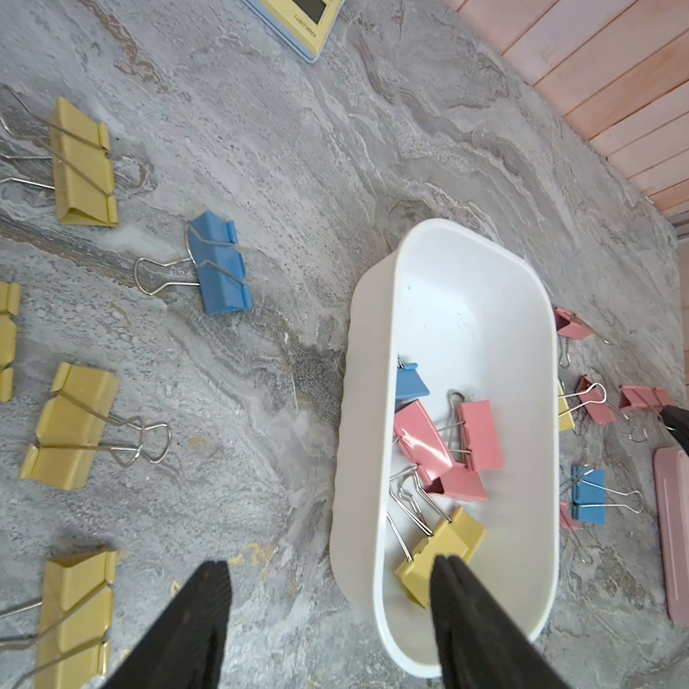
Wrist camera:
What's the end-effector-frame vertical offset between the gripper's line and the yellow clip located at (85, 199)? -> Jog 66 millimeters up.
Which is the shorter reach from the fingertips, the pink clip located at (422, 443) or the blue clip located at (590, 496)? -> closer: the pink clip
In which lateral direction, left or right, does the yellow clip located at (85, 199) sit relative to the gripper? -> The yellow clip located at (85, 199)? left.
How far is the yellow clip located at (85, 199) in front of your fingers, counting only the direction they point? -> 133 millimeters in the pointing direction.
